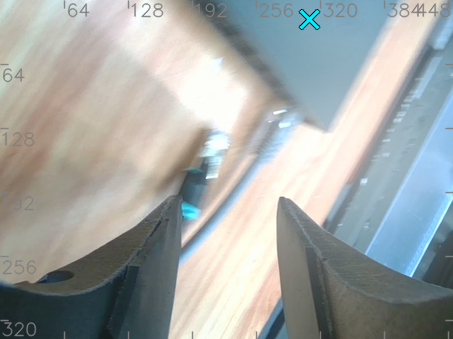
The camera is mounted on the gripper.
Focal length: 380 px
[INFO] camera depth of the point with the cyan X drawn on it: 0.172 m.
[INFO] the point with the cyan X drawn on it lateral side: Right.
